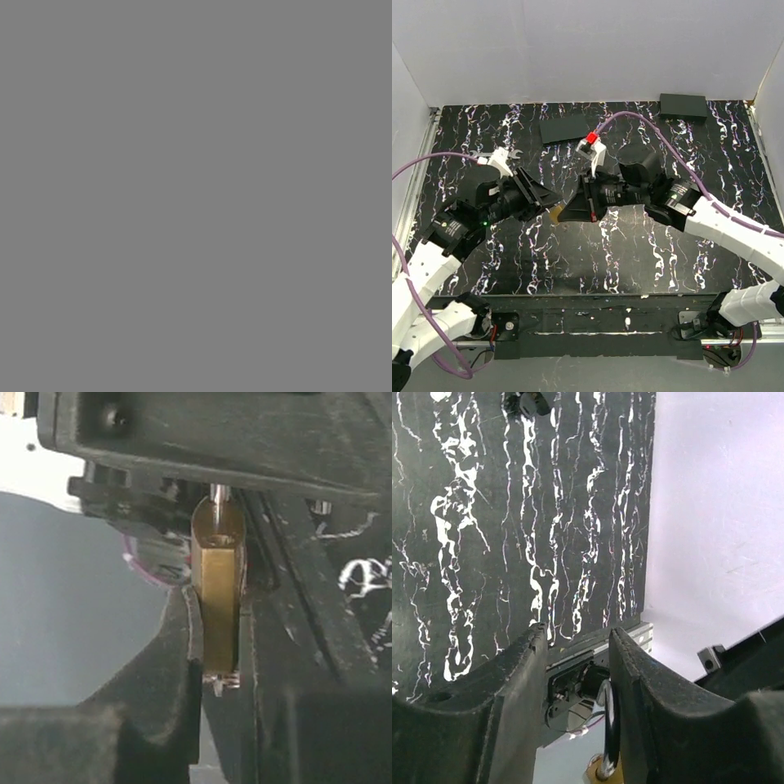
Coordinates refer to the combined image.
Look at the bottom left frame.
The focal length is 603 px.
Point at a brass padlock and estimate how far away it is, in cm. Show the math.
Position in the image: (217, 568)
Edge pixels: (193, 584), (242, 584)
Size in the image = 242 - 193 = 49 px
True size ≈ 1.1 cm
Distance from the camera = focal length * true size / size in the image = 603 * 1.1 / 49 = 13.5 cm
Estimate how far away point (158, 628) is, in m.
0.553
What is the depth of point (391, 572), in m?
0.418
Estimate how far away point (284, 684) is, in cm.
8.4
